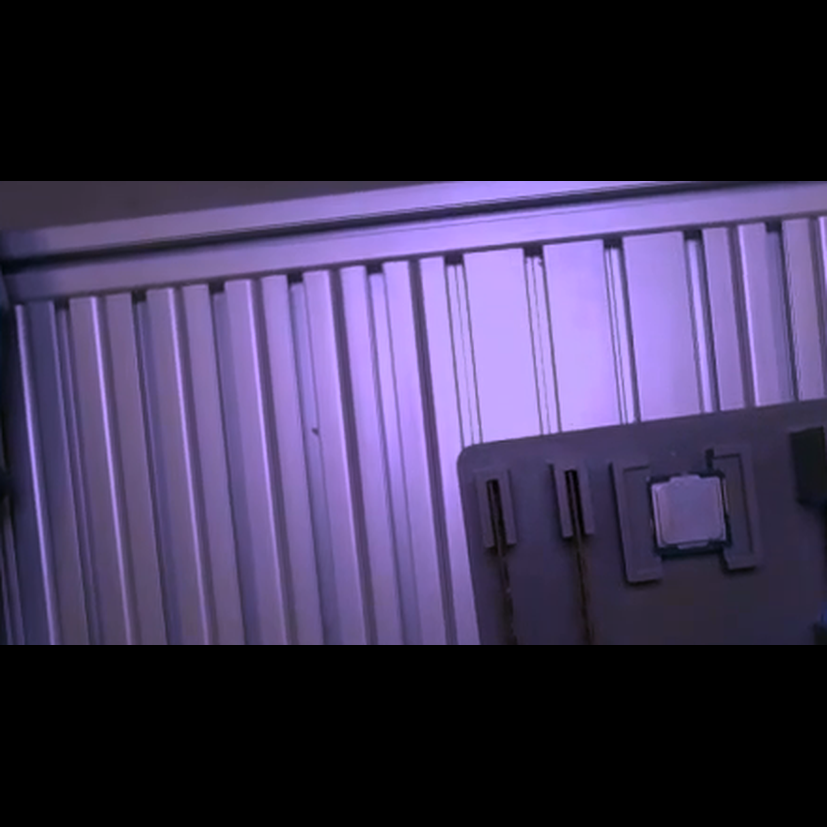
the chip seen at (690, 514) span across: 33 mm.
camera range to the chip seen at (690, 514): 344 mm.
